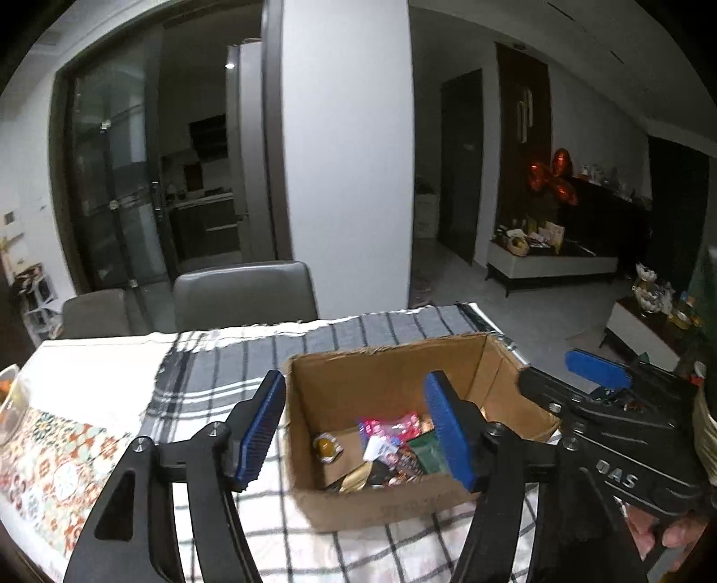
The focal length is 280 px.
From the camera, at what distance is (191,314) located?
0.595 metres

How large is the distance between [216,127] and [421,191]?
2708mm

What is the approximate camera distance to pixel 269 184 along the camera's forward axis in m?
1.133

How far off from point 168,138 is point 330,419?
12.285ft

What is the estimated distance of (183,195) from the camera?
2.927 metres

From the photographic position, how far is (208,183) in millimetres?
2955

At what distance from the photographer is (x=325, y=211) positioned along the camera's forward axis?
1.224 m

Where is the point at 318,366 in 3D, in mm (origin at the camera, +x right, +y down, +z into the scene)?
(-37, 63, 278)

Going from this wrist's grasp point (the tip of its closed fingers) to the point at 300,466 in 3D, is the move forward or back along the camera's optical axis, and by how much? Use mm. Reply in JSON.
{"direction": "forward", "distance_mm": 76}

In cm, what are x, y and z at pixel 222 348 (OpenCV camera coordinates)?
(-27.6, 9.0, 52.0)

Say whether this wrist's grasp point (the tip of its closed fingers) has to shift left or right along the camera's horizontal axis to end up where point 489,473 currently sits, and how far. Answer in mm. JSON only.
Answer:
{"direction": "right", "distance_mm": 38}

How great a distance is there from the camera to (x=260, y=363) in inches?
19.09

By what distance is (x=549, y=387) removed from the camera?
0.120 m

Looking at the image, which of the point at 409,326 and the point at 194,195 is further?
the point at 194,195

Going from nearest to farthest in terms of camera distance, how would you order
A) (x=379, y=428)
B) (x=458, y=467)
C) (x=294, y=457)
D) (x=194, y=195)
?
(x=458, y=467) → (x=294, y=457) → (x=379, y=428) → (x=194, y=195)

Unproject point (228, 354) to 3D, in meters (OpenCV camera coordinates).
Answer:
(-0.253, 0.099, 0.503)

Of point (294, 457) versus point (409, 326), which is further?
point (409, 326)

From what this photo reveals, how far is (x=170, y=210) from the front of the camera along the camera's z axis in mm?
2628

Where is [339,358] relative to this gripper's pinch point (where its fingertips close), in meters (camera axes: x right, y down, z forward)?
(-0.016, 0.019, 0.146)

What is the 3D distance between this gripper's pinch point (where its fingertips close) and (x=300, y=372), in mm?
162

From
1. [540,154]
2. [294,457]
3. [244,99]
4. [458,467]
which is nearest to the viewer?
[458,467]

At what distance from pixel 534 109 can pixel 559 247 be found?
4.287 ft

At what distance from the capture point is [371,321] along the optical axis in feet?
1.950

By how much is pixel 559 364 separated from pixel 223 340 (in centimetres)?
183.2

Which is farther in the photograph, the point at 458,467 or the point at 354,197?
the point at 354,197

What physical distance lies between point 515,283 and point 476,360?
7.584ft

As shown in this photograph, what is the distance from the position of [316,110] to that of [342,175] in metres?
0.336
